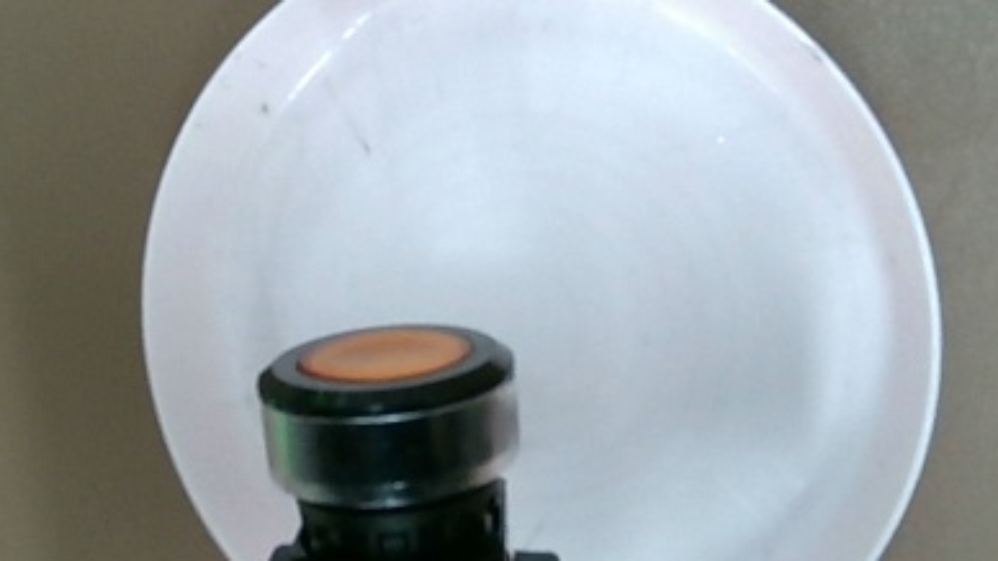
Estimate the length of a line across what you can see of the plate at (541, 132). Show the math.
True size ≈ 18.4 cm
Edge pixels: (162, 176), (936, 400)
Size in pixels = √((936 − 162)² + (400 − 176)²) = 806 px
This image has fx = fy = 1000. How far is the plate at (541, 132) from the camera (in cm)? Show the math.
Distance = focal length × true size / size in pixels = 1000 × 18.4 / 806 = 22.8 cm
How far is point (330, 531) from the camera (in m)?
0.136
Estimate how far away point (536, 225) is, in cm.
23.2
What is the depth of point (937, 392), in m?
0.217
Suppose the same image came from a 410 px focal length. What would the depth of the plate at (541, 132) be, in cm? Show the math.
Distance = focal length × true size / size in pixels = 410 × 18.4 / 806 = 9.4 cm
